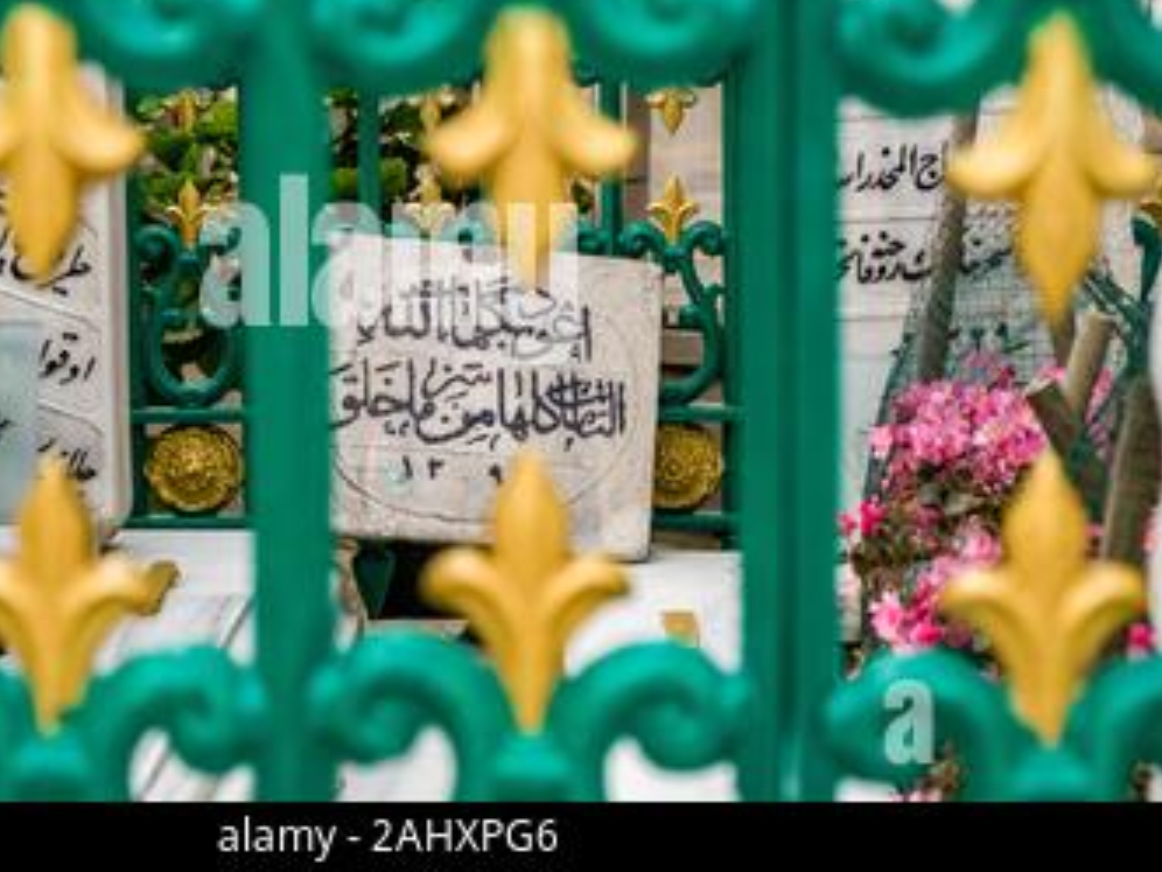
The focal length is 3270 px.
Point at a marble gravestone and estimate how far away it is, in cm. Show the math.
Location: (488, 390)
Endpoints: (334, 362), (656, 418)
Span in pixels = √((656 − 334)² + (418 − 362)²) = 327 px
Real span ≈ 31.0 cm
Distance from the camera = focal length × real span / span in pixels = 3270 × 31.0 / 327 = 310.0 cm
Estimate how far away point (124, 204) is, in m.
3.22
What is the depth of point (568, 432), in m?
3.10
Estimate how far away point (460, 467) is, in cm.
305.7
